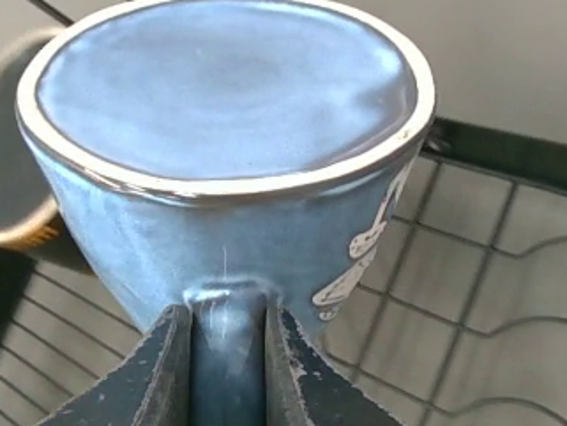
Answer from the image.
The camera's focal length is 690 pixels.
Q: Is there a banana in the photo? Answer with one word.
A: No
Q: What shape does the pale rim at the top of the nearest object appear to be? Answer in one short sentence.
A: The pale rim looks like an oval.
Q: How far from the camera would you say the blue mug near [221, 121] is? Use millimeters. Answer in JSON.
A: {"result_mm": 155}
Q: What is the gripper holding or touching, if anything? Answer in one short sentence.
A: The gripper is holding a blue mug by its handle.
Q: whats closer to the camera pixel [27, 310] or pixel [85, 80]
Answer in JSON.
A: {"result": "pixel [85, 80]"}
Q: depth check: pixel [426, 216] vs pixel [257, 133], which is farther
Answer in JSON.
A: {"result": "pixel [426, 216]"}
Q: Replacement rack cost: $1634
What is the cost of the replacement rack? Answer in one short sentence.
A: The replacement rack costs $1634.
